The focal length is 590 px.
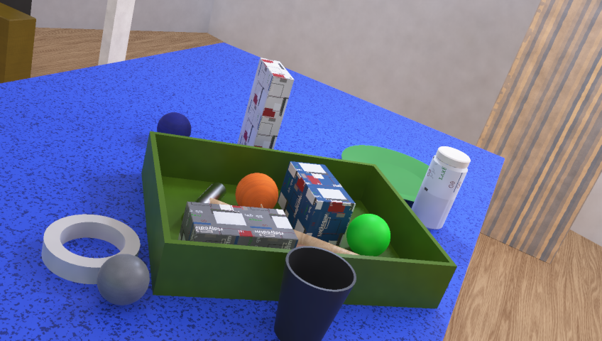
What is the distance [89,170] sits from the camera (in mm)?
914

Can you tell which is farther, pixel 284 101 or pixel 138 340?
pixel 284 101

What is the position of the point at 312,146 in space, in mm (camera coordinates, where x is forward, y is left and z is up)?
(1263, -23, 50)

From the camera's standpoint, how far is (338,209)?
2.898 ft

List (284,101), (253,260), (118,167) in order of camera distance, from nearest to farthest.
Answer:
(253,260), (118,167), (284,101)

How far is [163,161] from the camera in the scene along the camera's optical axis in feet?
3.099

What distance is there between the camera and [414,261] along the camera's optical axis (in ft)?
2.613

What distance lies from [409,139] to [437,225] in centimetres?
46.7

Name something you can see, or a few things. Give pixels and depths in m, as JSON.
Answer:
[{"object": "ball", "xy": [368, 235], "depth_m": 0.873}]

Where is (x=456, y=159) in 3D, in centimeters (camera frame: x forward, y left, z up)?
(101.0, -26.4, 1.9)

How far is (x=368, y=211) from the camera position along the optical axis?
3.467 feet

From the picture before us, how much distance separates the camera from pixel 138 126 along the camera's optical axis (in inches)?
43.46

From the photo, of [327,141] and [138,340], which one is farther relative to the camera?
[327,141]

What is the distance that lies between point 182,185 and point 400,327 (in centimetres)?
40.4

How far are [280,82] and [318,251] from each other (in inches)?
15.35

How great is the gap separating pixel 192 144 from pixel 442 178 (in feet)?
1.402

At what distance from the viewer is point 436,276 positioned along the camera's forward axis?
0.816 m

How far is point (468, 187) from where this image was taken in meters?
1.312
